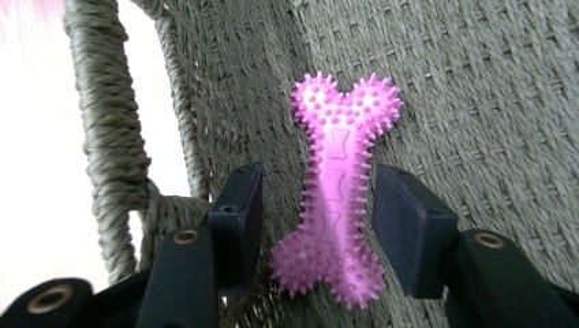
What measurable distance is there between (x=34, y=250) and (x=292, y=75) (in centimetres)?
23.5

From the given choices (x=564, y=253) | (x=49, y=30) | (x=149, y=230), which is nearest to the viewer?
(x=149, y=230)

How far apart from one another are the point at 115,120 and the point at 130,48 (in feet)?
0.594

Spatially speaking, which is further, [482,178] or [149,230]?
[482,178]

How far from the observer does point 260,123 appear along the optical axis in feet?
0.611

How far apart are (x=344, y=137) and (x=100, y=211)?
0.352ft

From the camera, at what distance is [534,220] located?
0.488 feet

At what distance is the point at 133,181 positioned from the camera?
0.079m

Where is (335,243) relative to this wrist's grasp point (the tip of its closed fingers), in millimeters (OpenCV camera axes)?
(14, 32, 32)

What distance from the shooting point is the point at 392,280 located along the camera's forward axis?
161mm

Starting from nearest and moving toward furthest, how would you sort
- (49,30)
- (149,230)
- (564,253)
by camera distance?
(149,230), (564,253), (49,30)

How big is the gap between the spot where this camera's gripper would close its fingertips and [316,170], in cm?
3.5

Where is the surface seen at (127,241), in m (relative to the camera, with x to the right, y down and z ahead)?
(-0.039, 0.019, 0.071)

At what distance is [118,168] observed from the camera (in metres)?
0.074

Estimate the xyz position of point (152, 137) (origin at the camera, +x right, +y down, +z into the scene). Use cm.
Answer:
(-9.8, -1.9, 21.1)

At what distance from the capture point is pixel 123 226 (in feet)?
0.233

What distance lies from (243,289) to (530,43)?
18.8 cm

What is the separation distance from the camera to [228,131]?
167 mm

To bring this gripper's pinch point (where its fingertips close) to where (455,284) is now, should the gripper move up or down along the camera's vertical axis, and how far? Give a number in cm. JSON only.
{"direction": "down", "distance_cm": 2.1}

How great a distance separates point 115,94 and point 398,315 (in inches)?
6.53

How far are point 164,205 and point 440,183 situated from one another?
14.2 centimetres

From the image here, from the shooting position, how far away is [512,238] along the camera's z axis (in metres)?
0.150

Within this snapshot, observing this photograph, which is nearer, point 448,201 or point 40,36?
point 448,201

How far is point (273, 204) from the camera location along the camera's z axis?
18.0cm

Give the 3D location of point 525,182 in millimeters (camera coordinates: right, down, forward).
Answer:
(122, 10, 152)

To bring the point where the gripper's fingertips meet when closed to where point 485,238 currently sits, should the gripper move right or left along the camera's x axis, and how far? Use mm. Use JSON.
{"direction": "right", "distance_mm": 35}

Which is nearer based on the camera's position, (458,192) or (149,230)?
(149,230)
